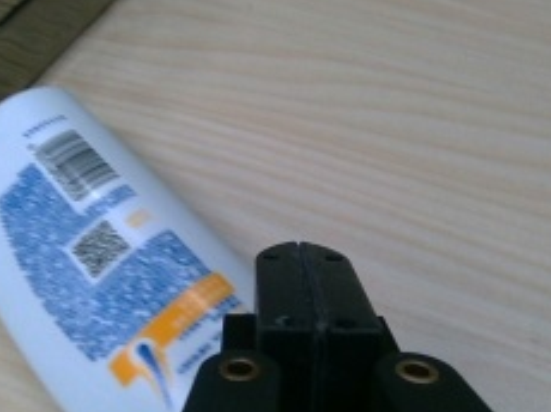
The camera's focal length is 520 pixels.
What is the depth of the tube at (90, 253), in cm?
14.3
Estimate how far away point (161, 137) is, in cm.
20.1
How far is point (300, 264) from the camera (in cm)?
10.0
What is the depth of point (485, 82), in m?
0.205
